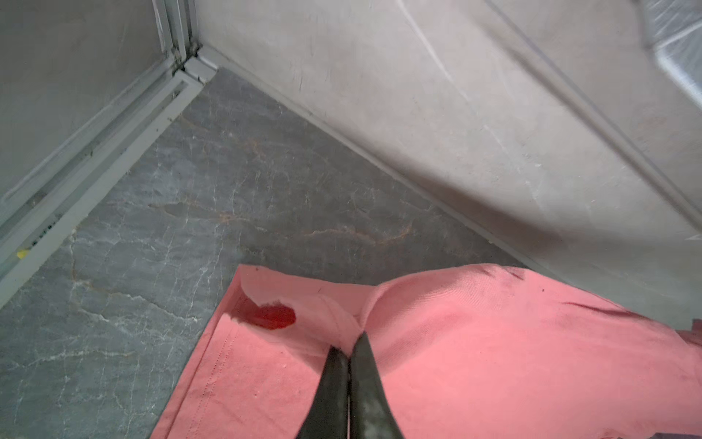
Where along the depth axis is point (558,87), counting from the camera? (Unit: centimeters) 25.9 centimeters
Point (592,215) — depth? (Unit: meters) 0.382 meters
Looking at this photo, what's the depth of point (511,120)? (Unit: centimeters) 30.3 centimeters
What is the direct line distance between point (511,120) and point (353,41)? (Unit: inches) 8.4 inches
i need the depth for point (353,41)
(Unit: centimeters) 28.7 centimeters
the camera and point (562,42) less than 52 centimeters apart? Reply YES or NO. YES
